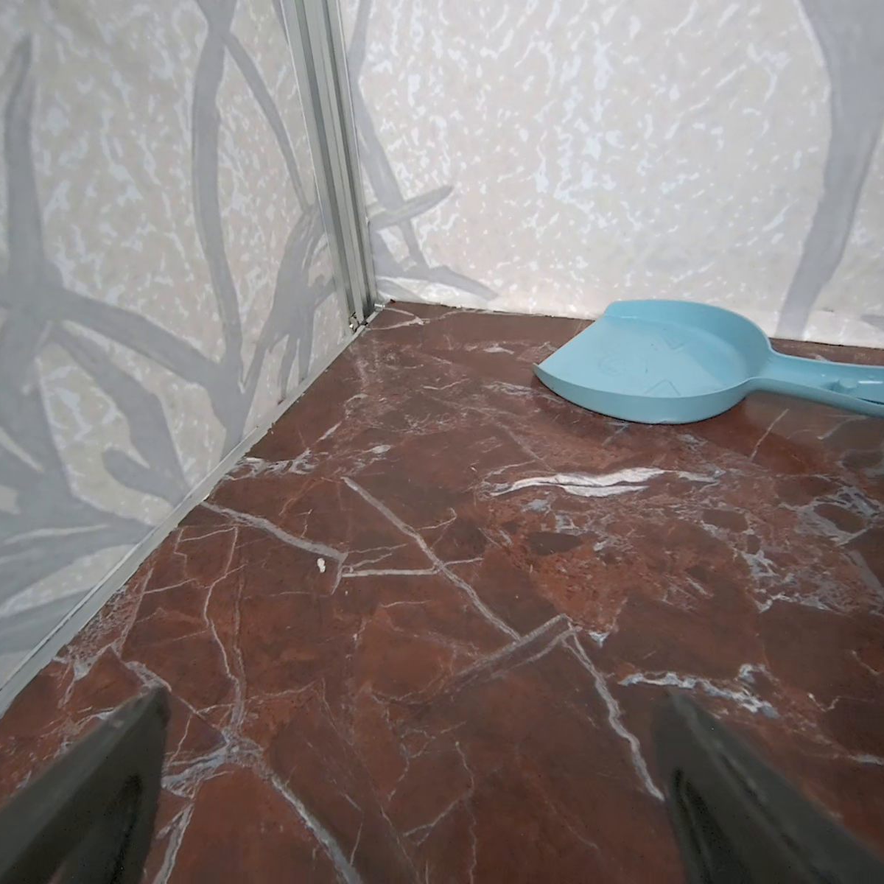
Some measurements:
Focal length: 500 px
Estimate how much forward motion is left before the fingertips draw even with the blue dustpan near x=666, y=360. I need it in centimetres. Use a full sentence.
The approach-axis offset between the TCP and the blue dustpan near x=666, y=360 is 27.7 cm.
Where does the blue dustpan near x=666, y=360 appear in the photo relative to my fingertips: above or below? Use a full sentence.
In the photo, the blue dustpan near x=666, y=360 is above the fingertips.
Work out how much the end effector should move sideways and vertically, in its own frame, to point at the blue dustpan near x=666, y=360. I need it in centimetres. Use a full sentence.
The in-plane displacement from the gripper axis to the blue dustpan near x=666, y=360 amounts to 18.7 cm right and 2.5 cm down.
